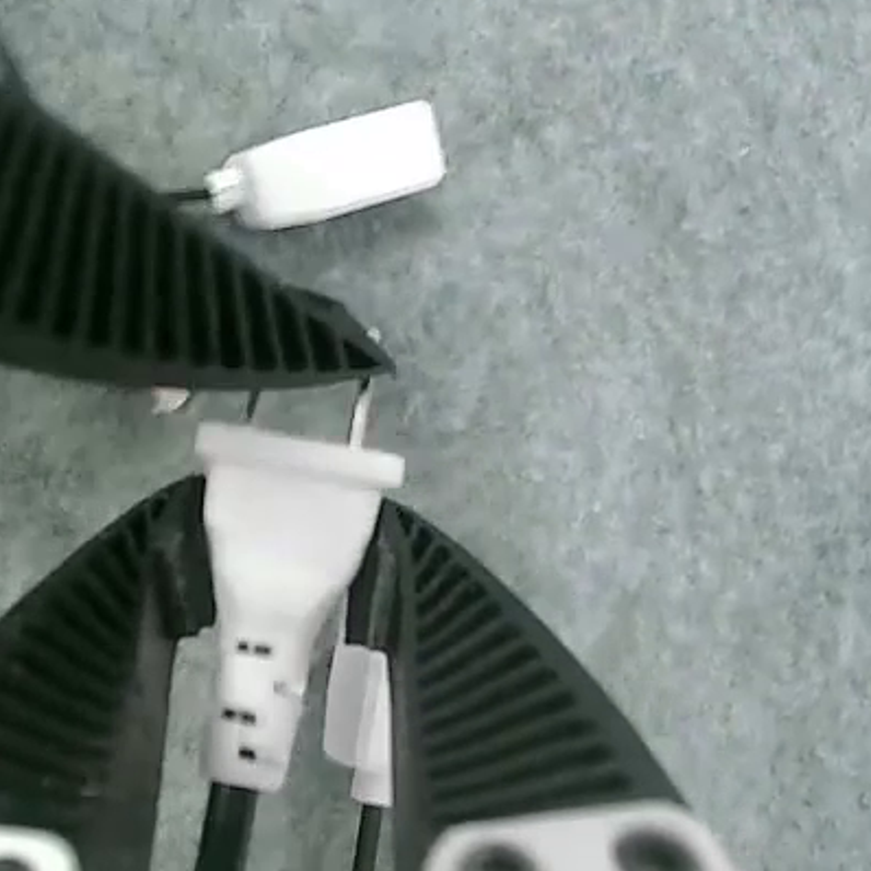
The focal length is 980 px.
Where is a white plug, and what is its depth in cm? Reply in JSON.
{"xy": [373, 158], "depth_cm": 24.0}
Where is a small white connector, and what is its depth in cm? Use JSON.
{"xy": [289, 502], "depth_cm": 12.9}
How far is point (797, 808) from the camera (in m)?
0.30
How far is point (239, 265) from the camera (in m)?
0.11
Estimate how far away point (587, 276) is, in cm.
29.0
